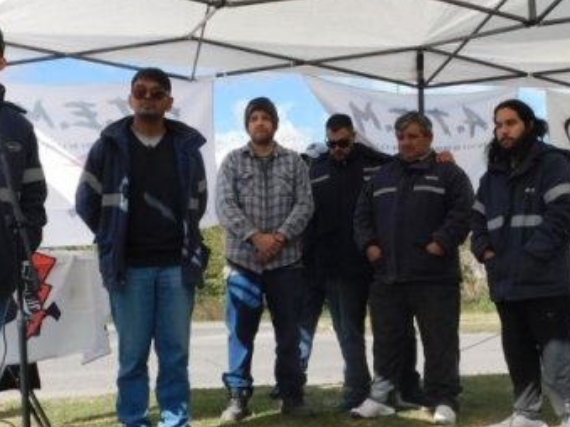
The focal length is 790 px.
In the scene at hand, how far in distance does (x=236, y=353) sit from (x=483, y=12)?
2958mm

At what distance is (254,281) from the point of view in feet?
15.7

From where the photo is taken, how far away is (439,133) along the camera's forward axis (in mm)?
6995

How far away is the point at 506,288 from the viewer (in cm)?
423

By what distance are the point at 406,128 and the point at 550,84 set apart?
2.99m

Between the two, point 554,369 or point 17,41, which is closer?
point 554,369

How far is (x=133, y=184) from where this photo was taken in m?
3.93

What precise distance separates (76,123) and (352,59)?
2.32 metres

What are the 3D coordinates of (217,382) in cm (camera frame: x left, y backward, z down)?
(74, -885, 188)

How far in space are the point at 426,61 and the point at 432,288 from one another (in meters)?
2.77

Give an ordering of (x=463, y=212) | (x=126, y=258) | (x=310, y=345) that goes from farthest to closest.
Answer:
(x=310, y=345)
(x=463, y=212)
(x=126, y=258)

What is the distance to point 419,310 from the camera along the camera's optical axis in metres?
4.67

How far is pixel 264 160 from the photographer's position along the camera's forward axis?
4.82 m

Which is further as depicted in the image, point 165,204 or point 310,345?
point 310,345

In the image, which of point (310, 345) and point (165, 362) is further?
point (310, 345)

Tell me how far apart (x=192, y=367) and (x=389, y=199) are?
684 cm

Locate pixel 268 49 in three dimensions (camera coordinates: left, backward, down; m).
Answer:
(0.13, -6.50, -1.34)

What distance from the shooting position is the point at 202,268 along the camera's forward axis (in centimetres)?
399

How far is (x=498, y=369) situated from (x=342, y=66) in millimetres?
4496

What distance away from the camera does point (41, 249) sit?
5.62 m

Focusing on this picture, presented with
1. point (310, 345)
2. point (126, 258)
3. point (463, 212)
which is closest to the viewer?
point (126, 258)

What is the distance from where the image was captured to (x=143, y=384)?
395cm

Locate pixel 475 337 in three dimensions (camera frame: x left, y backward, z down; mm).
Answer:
(-3695, -15205, 2403)
